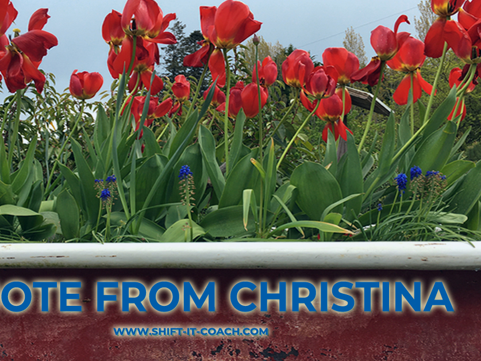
What's the z-distance of the tulip flower at <24, 57> from the camera? Round it.
Answer:
roughly 97cm
Distance of the tulip petal at <35, 43> from camera < 50cm? (yes/no)
Answer:
no
Give me the depth of the long green leaf at <314, 226>. Round it.
Answer:
roughly 90cm
I'd like the distance from the camera to the spot at pixel <207, 255>. Round it.
Answer:
roughly 83cm
What is the true 3D distance from the tulip flower at <24, 57> to the tulip petal at <35, 43>? Round it.
Answer:
roughly 3cm
Now find how far the long green leaf at <314, 226> is from the spot at pixel <210, 257>. Round it.
Answer:
roughly 18cm
I want to know how far the spot at pixel <133, 254> is from the camera. Round it.
Answer:
roughly 84cm
From this vantage point, how far off is the spot at pixel <210, 257>? Round it.
Answer:
roughly 83cm
